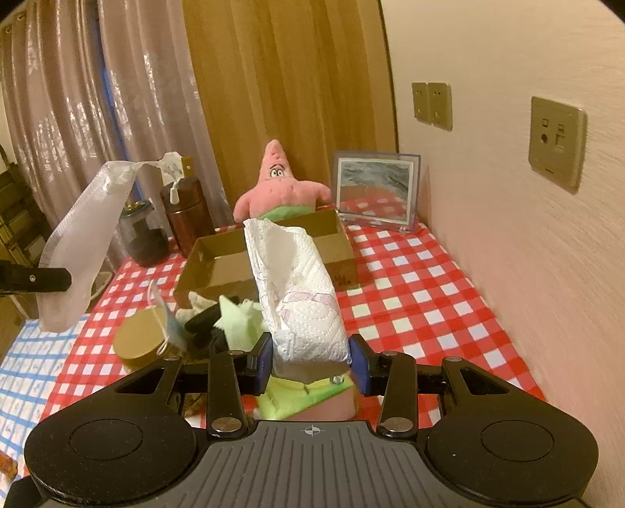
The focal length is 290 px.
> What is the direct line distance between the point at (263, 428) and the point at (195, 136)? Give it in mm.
1732
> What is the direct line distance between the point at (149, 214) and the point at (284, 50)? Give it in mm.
555
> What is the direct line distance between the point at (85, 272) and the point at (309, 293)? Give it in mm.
185
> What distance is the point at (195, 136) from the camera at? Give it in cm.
145.1
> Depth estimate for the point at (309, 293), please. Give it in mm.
168
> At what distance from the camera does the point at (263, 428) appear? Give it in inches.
2.4
